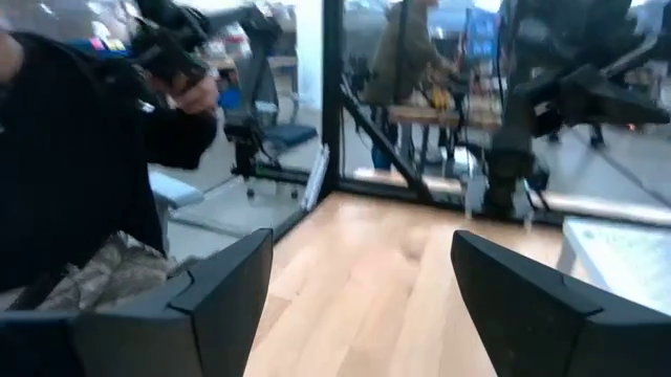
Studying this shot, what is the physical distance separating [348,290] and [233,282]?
1.332ft

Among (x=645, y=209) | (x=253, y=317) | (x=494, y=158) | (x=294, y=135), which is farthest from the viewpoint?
(x=294, y=135)

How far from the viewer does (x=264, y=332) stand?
0.389 meters

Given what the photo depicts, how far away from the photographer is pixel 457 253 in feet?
0.335

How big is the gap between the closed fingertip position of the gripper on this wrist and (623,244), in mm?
295

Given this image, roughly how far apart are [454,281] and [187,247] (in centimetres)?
196.3

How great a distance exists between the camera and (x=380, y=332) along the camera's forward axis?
391 mm

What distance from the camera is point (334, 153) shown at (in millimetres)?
762

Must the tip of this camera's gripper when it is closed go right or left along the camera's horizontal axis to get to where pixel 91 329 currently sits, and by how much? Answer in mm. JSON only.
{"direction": "left", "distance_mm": 38}

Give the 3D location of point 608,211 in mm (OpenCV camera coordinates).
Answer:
(559, 48, 688)

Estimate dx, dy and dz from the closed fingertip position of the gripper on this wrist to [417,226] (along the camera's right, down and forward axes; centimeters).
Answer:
(14.3, 5.5, 52.6)

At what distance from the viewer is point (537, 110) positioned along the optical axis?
0.342m

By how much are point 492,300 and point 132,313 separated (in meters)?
0.078

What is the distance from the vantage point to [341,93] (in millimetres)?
706

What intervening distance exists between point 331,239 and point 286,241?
77 mm

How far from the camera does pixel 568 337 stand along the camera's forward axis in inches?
2.39

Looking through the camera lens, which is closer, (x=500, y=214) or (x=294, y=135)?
(x=500, y=214)

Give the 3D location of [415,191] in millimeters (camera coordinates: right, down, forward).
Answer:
(175, 8, 740)

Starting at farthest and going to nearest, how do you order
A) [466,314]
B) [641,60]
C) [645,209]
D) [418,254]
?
[645,209], [418,254], [466,314], [641,60]

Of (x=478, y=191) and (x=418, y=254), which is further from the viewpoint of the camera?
(x=478, y=191)

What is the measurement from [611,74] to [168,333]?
40.3 cm

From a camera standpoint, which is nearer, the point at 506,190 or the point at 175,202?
the point at 506,190

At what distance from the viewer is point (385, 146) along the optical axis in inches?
28.07

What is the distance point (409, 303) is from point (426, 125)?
1577 millimetres

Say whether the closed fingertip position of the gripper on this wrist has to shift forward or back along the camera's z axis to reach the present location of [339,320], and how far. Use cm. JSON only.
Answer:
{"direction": "forward", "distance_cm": 29.9}

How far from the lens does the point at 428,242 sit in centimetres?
58.3

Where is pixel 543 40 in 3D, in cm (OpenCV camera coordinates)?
(23.7, -16.8, 38.3)
